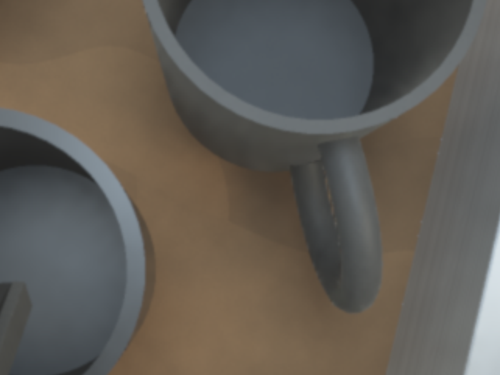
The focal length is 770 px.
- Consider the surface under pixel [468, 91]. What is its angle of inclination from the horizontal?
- 90 deg.
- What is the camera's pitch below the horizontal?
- 82 deg.
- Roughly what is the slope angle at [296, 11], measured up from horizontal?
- 0 deg.
